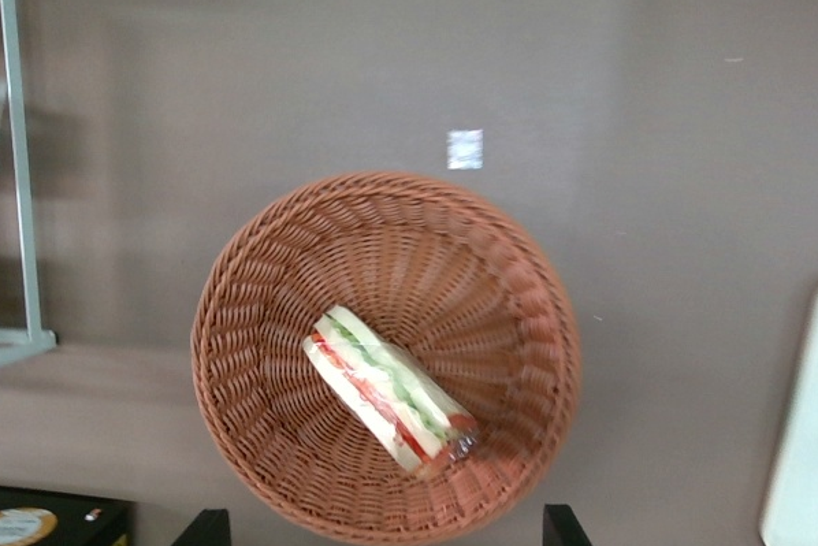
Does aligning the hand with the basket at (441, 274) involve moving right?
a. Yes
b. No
a.
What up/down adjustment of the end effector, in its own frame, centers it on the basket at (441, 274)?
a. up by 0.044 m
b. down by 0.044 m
a.
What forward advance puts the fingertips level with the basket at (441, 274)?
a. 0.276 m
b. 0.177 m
a.
